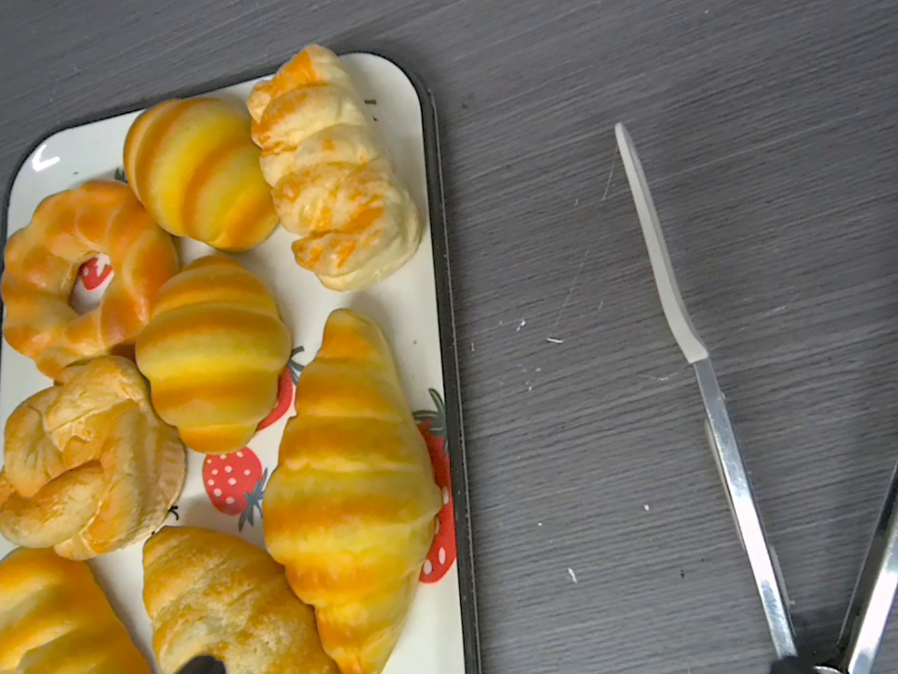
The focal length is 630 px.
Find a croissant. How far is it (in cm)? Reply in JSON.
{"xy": [343, 201], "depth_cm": 28.3}
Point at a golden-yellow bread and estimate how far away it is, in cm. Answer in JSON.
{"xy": [224, 608], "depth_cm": 26.9}
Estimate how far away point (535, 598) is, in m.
0.28
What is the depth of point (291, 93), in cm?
29.5
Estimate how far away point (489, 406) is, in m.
0.30
